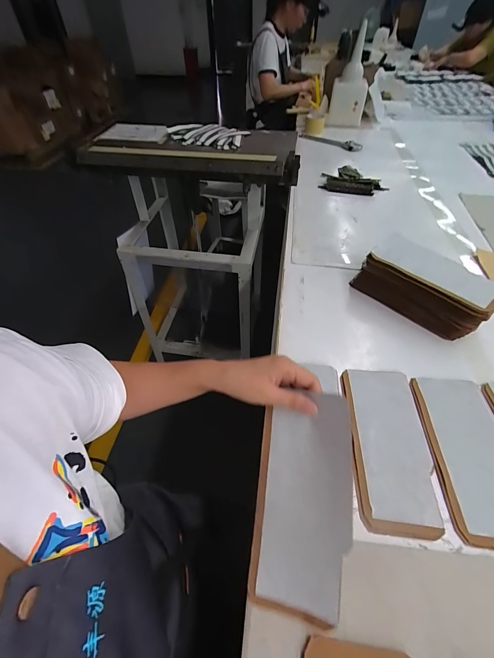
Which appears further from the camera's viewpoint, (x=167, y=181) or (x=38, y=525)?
(x=167, y=181)

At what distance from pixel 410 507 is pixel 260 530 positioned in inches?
7.43

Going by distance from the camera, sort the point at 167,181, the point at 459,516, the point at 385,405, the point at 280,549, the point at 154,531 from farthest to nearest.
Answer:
1. the point at 167,181
2. the point at 385,405
3. the point at 154,531
4. the point at 459,516
5. the point at 280,549

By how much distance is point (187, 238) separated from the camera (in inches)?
54.52

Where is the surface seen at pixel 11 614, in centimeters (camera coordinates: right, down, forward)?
(-13.5, 16.4, 16.9)

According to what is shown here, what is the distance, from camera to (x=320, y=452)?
32.8 cm

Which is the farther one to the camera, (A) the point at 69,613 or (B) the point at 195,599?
(B) the point at 195,599

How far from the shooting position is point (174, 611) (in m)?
0.35

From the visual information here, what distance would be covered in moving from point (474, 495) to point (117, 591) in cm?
41.7

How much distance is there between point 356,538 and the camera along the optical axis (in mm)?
345

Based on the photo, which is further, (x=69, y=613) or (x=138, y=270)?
(x=138, y=270)

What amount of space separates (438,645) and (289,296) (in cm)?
50.4

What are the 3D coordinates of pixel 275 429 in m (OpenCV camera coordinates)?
(0.034, 0.119, 0.348)

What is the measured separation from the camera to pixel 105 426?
33.2 cm

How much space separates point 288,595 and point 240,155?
93.1cm

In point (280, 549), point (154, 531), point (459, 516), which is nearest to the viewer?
point (280, 549)

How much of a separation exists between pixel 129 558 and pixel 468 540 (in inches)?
14.61

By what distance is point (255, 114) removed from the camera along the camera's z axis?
1969 mm

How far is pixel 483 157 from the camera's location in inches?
44.56

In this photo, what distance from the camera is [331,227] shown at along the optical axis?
2.670ft

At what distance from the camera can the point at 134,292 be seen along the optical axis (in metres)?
1.09

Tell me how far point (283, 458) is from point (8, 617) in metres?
0.25

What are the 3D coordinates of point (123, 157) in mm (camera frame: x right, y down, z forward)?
(-345, -479, 821)
